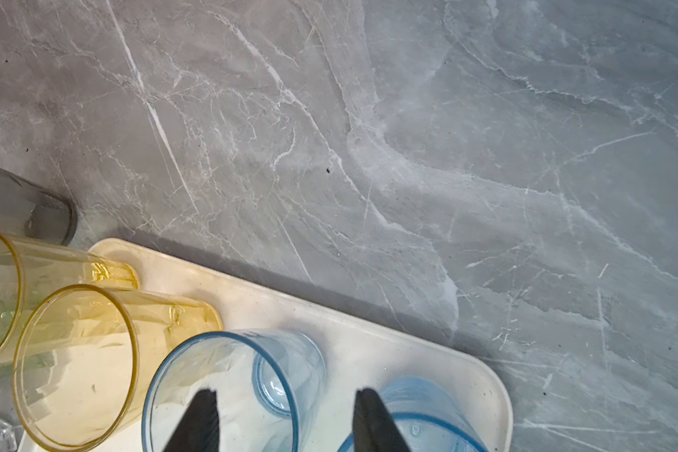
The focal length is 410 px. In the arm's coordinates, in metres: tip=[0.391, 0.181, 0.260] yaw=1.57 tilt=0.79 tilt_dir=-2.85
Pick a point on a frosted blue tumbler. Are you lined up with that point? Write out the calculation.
Frosted blue tumbler: at (433, 422)
Where the gripper would land if lowered vertically: (374, 332)
Error right in the image ≈ 0.035 m
Error up in the image ≈ -0.025 m
Image right, in the arm's axes = (cos(yaw), sin(yaw)) = (cos(1.57), sin(1.57)) = (0.001, 1.000)
Image up, in the arm's axes = (-sin(yaw), cos(yaw)) = (-1.000, 0.001)
Move = error right × image right + error up × image up = 0.035 × (0.001, 1.000) + (-0.025) × (-1.000, 0.001) = (0.025, 0.035) m
Goal = tip + move = (0.391, 0.181) + (0.025, 0.035) = (0.416, 0.216) m
Length of the move = √(0.025² + 0.035²) = 0.043 m
Lined up (within 0.02 m)? 0.043 ≥ 0.02, so no
